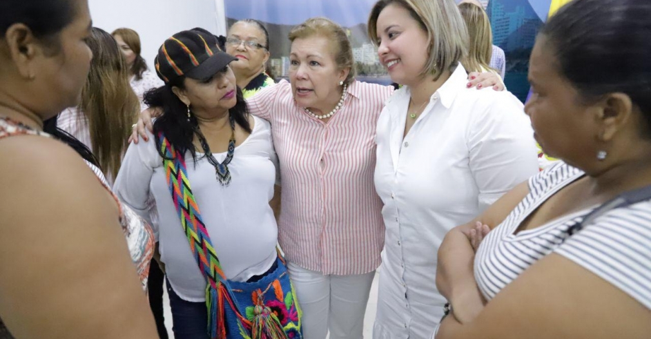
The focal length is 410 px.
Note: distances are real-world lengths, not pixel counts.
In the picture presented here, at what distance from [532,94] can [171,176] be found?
1.19 metres

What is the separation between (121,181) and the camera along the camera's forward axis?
1.56 m

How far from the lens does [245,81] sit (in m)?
2.78

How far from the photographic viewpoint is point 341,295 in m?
1.85

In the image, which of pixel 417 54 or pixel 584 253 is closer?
pixel 584 253

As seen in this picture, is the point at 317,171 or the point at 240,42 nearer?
the point at 317,171

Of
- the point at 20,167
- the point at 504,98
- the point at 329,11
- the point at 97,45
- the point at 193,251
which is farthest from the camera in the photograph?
the point at 329,11

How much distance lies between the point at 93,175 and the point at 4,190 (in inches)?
4.3

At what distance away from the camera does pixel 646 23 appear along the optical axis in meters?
0.58

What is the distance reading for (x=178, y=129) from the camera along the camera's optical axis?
4.96ft

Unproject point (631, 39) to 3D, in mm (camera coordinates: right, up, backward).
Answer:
(436, 185, -585)

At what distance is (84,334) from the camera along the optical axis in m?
0.56

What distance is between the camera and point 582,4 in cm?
65

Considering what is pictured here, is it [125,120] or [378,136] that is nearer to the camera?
[378,136]

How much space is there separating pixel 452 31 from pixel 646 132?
918mm

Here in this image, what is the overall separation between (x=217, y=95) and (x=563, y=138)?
1.19m

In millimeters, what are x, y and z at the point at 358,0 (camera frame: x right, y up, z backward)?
(379, 1970, -4785)

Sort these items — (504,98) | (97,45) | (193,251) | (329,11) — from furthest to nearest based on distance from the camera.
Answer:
(329,11)
(97,45)
(193,251)
(504,98)

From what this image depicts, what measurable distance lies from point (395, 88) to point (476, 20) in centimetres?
76

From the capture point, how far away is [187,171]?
1.49m

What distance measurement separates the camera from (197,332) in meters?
1.63

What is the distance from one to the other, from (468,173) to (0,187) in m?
1.17

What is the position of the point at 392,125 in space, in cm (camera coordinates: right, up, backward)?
(25, 16, -153)
